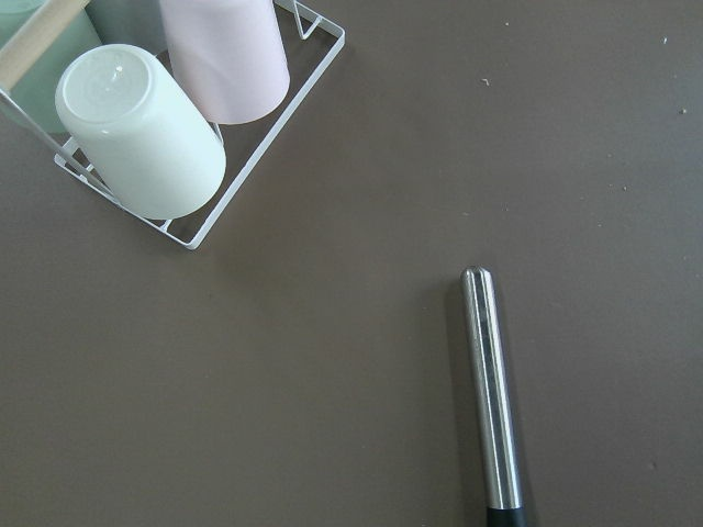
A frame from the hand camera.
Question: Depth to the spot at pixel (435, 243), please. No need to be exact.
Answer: 0.41 m.

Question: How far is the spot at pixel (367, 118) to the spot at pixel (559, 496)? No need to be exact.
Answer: 0.33 m.

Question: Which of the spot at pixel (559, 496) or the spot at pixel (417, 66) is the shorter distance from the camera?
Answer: The spot at pixel (559, 496).

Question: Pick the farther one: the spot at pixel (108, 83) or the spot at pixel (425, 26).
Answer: The spot at pixel (425, 26).

